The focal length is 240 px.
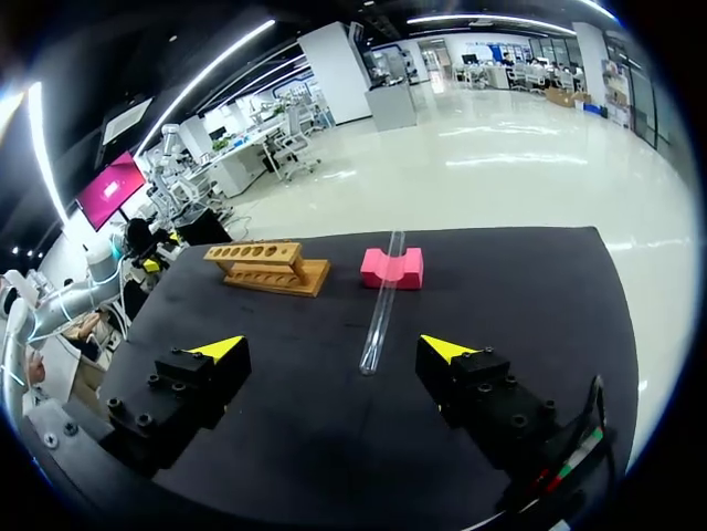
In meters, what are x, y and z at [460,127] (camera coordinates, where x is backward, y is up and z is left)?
(-2.732, 1.925, -1.789)

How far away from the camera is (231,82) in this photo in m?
4.32

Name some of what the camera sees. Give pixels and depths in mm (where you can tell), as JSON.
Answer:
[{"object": "test tube", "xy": [378, 310], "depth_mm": 301}, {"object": "pink block", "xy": [392, 269], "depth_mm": 313}, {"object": "wooden rack", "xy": [267, 267]}]

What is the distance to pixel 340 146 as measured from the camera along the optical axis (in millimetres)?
3551

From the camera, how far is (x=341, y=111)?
4410mm

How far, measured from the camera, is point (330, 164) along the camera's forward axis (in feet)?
10.07

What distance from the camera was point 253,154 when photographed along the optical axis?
375.6 cm

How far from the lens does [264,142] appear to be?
317.6cm

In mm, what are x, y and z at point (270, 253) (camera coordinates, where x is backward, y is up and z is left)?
(-344, 6, 105)

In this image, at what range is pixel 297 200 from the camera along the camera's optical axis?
2.58 metres

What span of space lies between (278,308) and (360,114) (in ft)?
16.92

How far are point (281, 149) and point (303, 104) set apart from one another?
6.908 feet

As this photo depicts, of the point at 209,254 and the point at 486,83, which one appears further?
the point at 486,83

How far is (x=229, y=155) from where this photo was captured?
3121 millimetres

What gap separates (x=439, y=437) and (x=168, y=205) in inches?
146.69

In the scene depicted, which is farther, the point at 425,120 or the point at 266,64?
the point at 266,64

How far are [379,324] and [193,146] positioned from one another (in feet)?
22.60

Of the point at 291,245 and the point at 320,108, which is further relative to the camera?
the point at 320,108
